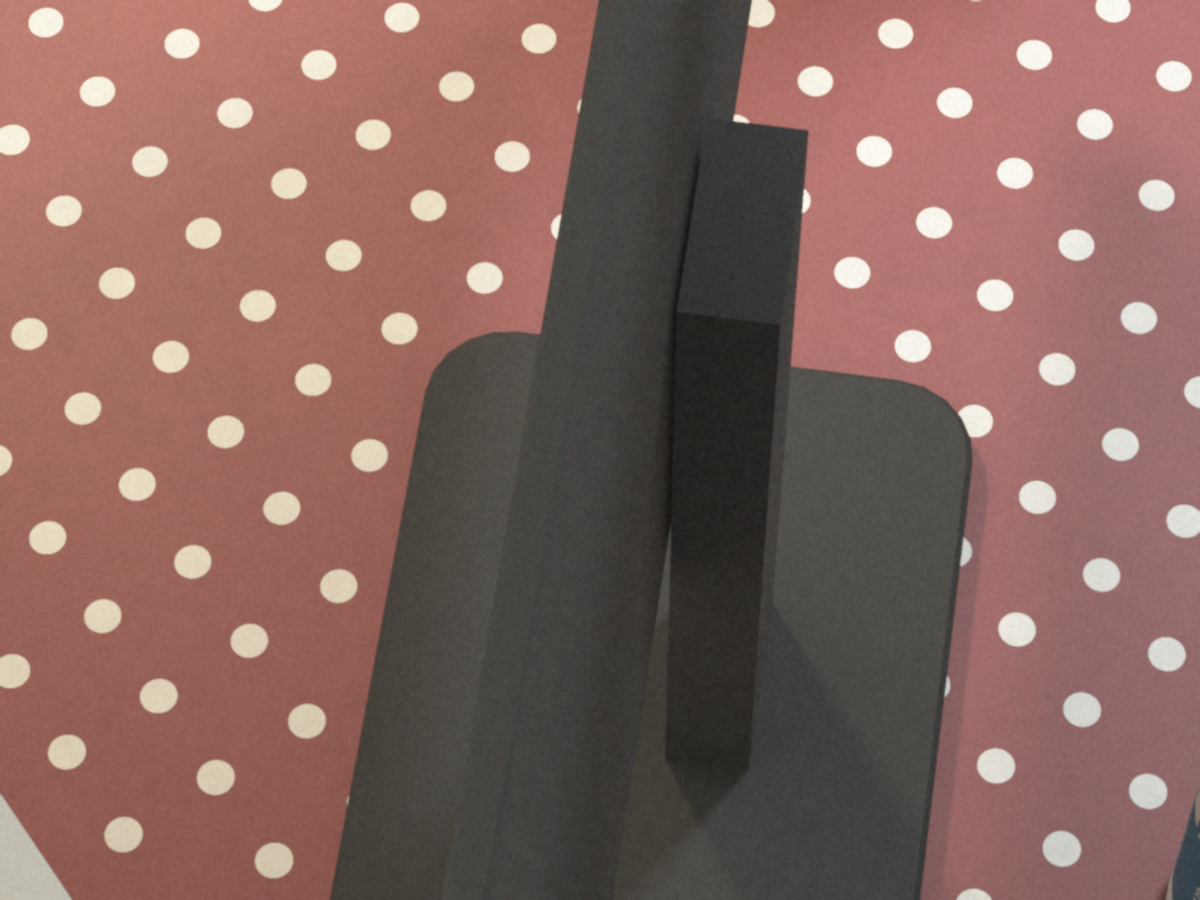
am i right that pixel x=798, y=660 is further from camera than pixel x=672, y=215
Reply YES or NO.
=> YES
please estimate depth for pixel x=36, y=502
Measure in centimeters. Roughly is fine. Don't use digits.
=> one hundred thirty-two centimetres
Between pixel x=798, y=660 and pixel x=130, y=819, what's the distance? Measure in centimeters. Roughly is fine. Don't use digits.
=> twenty centimetres
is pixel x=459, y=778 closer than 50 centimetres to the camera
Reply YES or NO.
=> NO
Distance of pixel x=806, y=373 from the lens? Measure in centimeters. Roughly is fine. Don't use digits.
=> one hundred thirty-two centimetres
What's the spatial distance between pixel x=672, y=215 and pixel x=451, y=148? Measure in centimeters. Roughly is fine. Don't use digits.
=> forty centimetres
